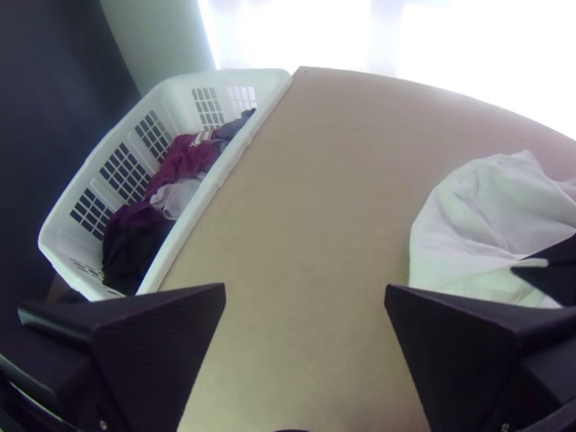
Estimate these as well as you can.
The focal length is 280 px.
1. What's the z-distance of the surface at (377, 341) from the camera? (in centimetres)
24.2 centimetres
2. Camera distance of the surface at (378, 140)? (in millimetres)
395 millimetres
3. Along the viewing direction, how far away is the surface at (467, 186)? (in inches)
12.5 inches
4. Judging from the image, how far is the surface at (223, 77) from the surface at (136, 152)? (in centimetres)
29.6 centimetres
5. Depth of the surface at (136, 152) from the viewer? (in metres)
0.635 metres
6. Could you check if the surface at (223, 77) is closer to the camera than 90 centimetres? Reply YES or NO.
YES
